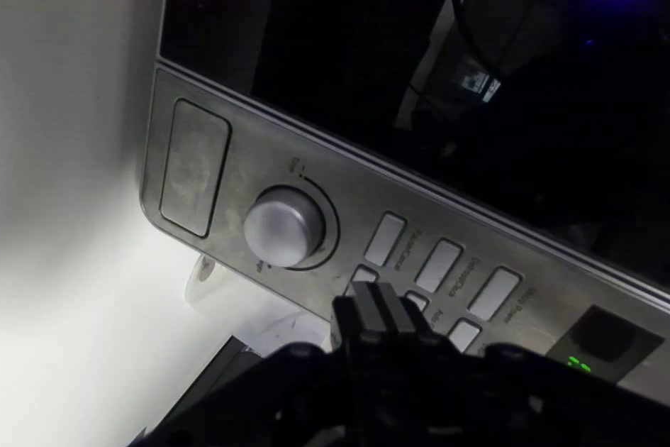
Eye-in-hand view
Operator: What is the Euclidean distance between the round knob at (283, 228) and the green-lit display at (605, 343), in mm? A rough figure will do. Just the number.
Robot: 121
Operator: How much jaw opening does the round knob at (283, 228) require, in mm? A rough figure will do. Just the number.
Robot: 30
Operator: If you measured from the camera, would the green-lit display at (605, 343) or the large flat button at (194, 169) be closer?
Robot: green-lit display
